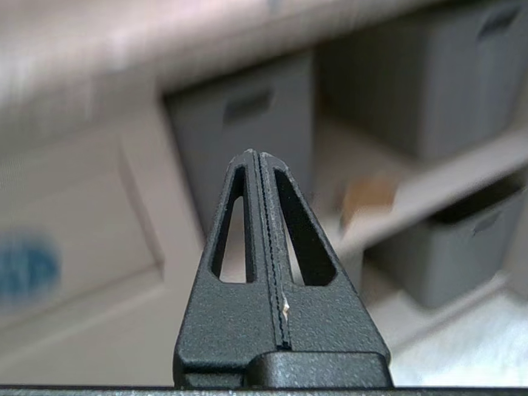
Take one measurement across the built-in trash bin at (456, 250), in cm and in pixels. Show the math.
Real size ≈ 30.3 cm
Opposite edges: (396, 282), (518, 218)
Apparent size = √((518 − 396)² + (282 − 218)²) = 138 px
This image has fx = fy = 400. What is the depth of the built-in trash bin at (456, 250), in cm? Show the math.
Depth = focal length × real size / apparent size = 400 × 30.3 / 138 = 87.8 cm
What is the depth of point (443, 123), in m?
0.727
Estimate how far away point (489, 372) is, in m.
0.864
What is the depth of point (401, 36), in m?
0.689
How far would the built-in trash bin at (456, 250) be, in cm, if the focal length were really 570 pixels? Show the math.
Depth = focal length × real size / apparent size = 570 × 30.3 / 138 = 125.2 cm
